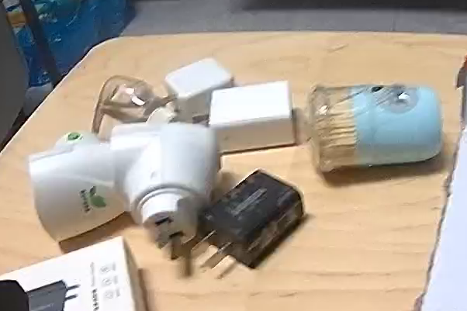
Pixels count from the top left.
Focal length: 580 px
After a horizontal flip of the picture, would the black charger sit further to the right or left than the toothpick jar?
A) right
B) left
A
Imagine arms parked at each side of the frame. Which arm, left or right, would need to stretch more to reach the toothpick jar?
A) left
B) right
A
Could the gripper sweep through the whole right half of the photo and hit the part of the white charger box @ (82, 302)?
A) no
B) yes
A
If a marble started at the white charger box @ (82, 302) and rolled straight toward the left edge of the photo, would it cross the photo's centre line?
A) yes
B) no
B
